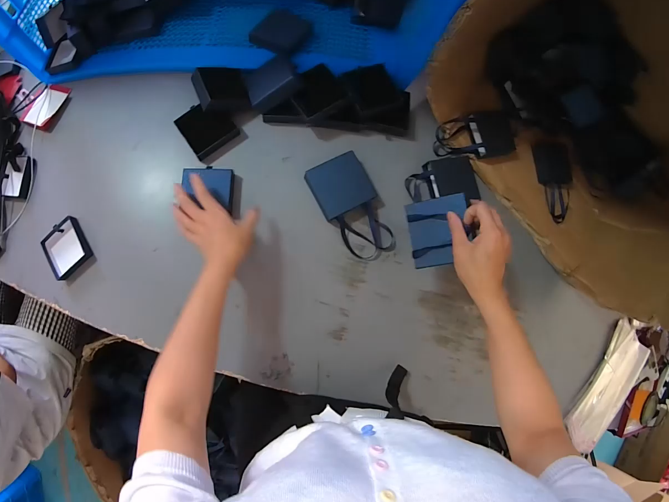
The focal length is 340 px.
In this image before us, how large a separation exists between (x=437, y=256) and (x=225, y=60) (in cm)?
50.0

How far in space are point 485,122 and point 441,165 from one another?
149mm

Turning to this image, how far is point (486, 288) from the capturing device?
1.273ft

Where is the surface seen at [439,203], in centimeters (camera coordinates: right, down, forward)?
(14.5, -6.6, 45.9)

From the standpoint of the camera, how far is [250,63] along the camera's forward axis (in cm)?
53.3

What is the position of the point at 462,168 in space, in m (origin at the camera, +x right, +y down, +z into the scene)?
(0.244, -0.158, 0.610)

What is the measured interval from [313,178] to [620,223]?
0.817 m

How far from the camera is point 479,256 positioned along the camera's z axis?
1.285 ft

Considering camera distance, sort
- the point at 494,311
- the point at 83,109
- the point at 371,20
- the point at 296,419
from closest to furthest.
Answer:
the point at 494,311
the point at 296,419
the point at 83,109
the point at 371,20

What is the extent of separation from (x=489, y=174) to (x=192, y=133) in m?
0.577

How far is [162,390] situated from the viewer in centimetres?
31.9

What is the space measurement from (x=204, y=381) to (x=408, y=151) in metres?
0.515

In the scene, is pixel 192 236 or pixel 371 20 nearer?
pixel 192 236

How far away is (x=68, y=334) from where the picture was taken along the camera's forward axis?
0.645 meters

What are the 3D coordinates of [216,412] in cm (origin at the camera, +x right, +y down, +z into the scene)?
(-31.3, 42.7, 80.0)

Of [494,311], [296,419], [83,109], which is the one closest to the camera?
[494,311]

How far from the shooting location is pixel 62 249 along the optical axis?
488mm

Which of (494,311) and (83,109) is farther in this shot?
(83,109)

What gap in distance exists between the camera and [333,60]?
58.5 cm

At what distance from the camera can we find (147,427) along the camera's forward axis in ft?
0.934

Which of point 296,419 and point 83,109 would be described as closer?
point 296,419

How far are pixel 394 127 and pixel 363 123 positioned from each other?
0.062 metres

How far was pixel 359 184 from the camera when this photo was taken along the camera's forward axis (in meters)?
0.565
